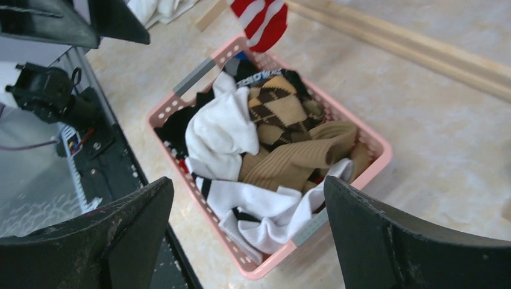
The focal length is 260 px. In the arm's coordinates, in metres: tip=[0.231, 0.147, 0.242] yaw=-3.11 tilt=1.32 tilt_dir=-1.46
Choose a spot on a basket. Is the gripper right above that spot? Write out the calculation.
Basket: pixel (252, 271)
Where the gripper would land: (294, 224)
Offset right in the picture ≈ -0.049 m
Offset up in the picture ≈ -0.048 m
Picture right, in the arm's axes = (cos(yaw), sin(yaw)) = (cos(-3.11), sin(-3.11)) = (-1.000, -0.032)
Picture up, in the arm's axes = (-sin(yaw), cos(yaw)) = (0.032, -1.000)
Move = offset right × picture right + offset up × picture up = -0.049 × (-1.000, -0.032) + (-0.048) × (0.032, -1.000) = (0.047, 0.050) m
Target = tip + move = (0.231, 0.147) + (0.047, 0.050) = (0.278, 0.197) m
Length of the move = √(0.047² + 0.050²) = 0.069 m
Lined up (within 0.02 m)? 0.069 ≥ 0.02, so no
